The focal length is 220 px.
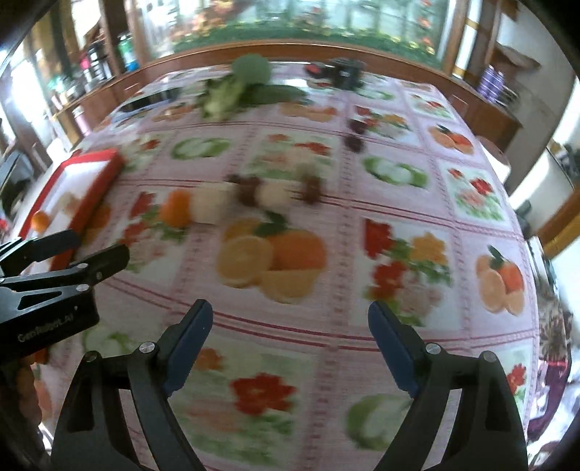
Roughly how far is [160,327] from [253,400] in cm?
8.8

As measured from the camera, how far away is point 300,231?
185mm

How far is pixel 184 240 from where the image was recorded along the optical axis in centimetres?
18.2

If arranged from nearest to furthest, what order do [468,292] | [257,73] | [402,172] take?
1. [468,292]
2. [402,172]
3. [257,73]

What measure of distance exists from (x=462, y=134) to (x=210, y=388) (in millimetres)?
488

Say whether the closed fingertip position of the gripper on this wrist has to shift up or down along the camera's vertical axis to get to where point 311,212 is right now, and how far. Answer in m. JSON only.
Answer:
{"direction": "up", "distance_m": 0.062}

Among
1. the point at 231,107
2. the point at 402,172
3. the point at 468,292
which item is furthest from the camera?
the point at 231,107

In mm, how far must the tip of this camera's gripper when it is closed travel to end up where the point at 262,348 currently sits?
42

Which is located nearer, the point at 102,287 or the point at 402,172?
the point at 102,287

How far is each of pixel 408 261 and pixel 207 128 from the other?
29.8 centimetres

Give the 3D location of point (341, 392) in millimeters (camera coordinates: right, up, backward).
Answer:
(36, -102, -122)

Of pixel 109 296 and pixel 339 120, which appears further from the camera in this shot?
pixel 339 120

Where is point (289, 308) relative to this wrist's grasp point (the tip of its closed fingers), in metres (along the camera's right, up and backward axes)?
(0.000, -0.011, -0.025)

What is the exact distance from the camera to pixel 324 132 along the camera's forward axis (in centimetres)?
26.1

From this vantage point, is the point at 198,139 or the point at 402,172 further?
the point at 198,139

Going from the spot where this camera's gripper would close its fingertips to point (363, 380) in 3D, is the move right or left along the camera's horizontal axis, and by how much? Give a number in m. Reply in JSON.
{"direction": "right", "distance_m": 0.051}

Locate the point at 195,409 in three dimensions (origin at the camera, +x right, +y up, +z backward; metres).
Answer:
(-0.065, -0.117, -0.113)

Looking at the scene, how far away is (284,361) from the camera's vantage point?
0.442 ft

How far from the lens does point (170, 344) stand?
0.237ft

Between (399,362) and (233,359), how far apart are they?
0.108m

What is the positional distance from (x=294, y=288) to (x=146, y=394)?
12.6cm

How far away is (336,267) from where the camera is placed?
0.556ft

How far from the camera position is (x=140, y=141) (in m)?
0.272

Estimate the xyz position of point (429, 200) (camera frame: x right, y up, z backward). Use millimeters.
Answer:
(152, 44, -204)

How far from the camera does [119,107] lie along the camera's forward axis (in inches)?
14.60

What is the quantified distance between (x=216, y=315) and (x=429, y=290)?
16.9 centimetres

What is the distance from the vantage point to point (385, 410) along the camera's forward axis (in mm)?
112
